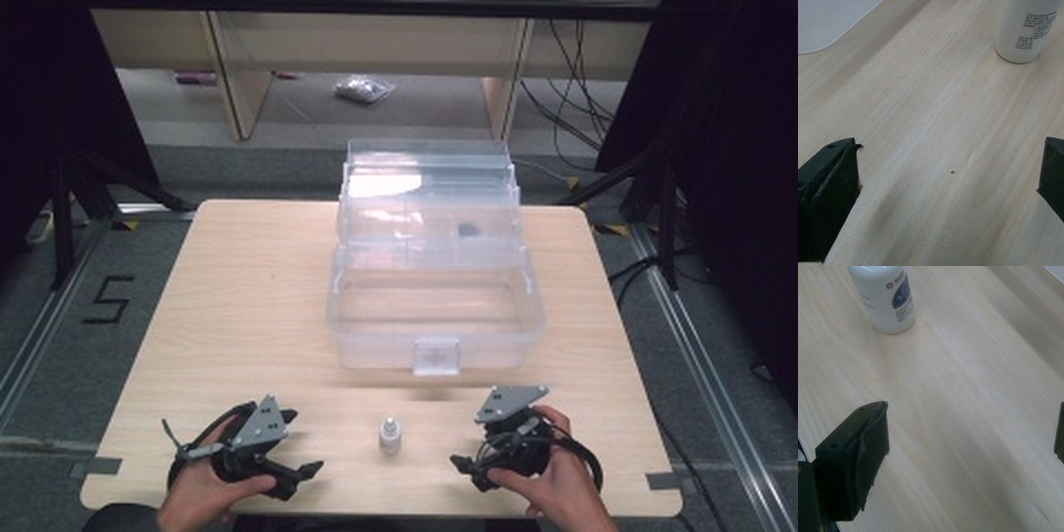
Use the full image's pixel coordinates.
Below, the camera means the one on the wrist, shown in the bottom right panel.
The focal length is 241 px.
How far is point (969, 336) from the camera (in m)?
0.169
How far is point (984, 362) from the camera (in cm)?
16.2
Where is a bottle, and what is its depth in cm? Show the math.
Position in the image: (887, 299)
Edges: (862, 301), (910, 292)
Size in the image = sqrt((910 - 862)^2 + (301 - 292)^2) = 49 px
True size ≈ 2.9 cm
Distance = focal length * true size / size in the image = 241 * 2.9 / 49 = 14.3 cm
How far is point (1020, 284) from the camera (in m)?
0.185
